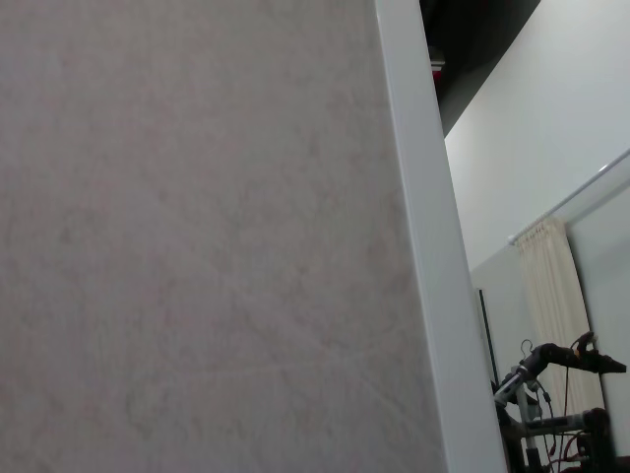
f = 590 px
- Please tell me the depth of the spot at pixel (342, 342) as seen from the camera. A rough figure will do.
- 63 centimeters
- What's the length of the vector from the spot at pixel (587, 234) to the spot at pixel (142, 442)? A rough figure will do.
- 317 centimeters
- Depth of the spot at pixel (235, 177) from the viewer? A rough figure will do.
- 67 centimeters
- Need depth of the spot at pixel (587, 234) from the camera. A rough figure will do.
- 329 centimeters
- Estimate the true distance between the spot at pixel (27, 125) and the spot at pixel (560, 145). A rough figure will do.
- 325 centimeters
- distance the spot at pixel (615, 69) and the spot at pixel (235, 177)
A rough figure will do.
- 296 centimeters
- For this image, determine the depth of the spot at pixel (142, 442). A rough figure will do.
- 57 centimeters
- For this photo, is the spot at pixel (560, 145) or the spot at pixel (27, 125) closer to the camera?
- the spot at pixel (27, 125)
